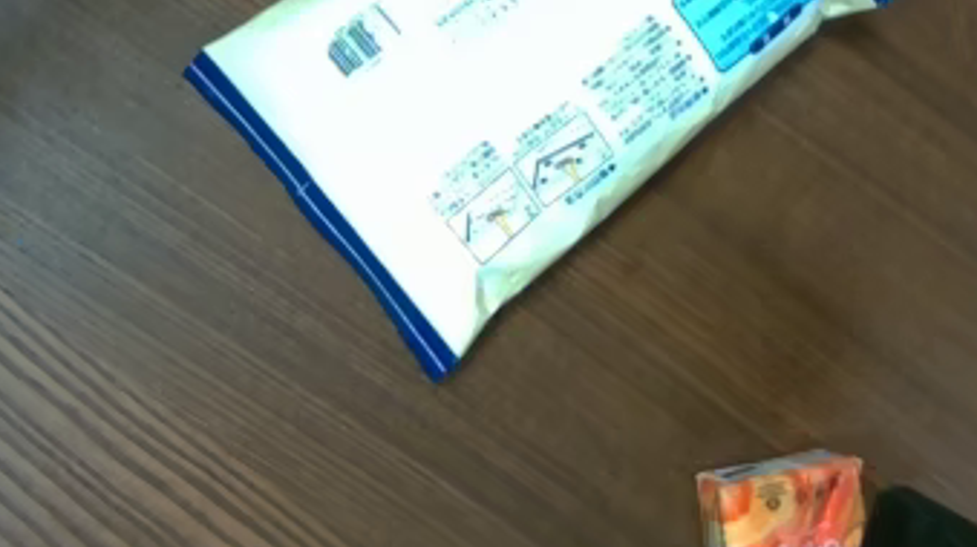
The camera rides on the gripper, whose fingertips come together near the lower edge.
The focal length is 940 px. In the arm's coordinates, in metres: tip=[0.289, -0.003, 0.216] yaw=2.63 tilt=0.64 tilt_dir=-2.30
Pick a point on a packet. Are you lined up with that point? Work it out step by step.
Packet: pixel (471, 84)
Going straight down, the gripper lands at: (278, 424)
Offset right in the image: about 0.062 m
Offset up in the image: about 0.118 m
Image right, in the arm's axes = (cos(yaw), sin(yaw)) = (cos(2.63), sin(2.63)) = (-0.872, 0.490)
Image up, in the arm's axes = (-sin(yaw), cos(yaw)) = (-0.490, -0.872)
Move = offset right * image right + offset up * image up = 0.062 * (-0.872, 0.490) + 0.118 * (-0.490, -0.872) = (-0.112, -0.073) m
New position = tip + move = (0.289, -0.003) + (-0.112, -0.073) = (0.177, -0.076) m
Distance to move = sqrt((-0.112)^2 + (-0.073)^2) = 0.134 m
Lined up (within 0.02 m)? 0.134 >= 0.02, so no
